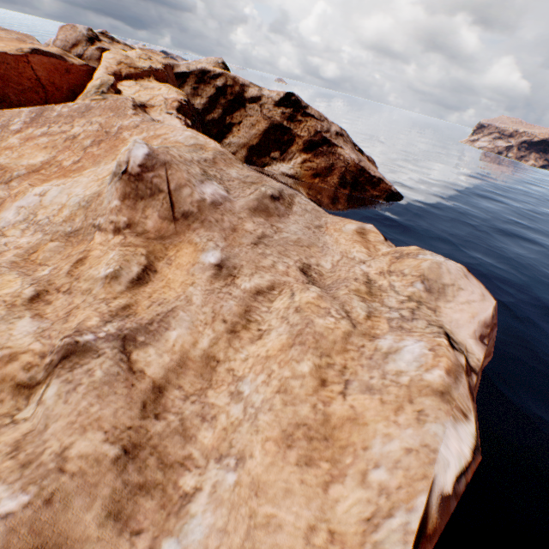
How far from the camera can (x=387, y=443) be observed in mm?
5488

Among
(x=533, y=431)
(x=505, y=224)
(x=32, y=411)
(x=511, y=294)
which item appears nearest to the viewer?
(x=32, y=411)

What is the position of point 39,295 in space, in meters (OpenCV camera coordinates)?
(-7.33, 0.66, 8.58)

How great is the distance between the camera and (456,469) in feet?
16.6

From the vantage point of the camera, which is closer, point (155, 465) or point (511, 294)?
point (155, 465)

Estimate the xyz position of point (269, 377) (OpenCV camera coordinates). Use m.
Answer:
(-0.12, 2.56, 6.84)

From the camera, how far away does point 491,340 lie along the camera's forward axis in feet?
28.4

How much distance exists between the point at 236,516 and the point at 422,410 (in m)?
4.11

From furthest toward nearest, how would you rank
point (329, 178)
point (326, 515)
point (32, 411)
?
point (329, 178)
point (32, 411)
point (326, 515)

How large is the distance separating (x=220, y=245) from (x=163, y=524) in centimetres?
749

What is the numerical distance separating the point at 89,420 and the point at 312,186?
36.8 meters

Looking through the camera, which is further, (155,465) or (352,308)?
(352,308)

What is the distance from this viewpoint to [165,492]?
531 centimetres

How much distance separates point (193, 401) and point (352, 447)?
3782 mm

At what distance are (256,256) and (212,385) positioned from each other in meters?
4.77

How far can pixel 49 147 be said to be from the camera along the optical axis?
14812 millimetres

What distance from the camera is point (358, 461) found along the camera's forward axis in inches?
213

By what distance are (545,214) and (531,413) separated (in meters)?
58.3

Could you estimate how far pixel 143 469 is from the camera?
17.9 ft

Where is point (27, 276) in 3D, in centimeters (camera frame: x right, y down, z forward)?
(-844, 7, 936)

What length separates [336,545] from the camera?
4.58 meters

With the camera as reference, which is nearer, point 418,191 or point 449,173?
point 418,191

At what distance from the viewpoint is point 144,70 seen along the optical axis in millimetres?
29938
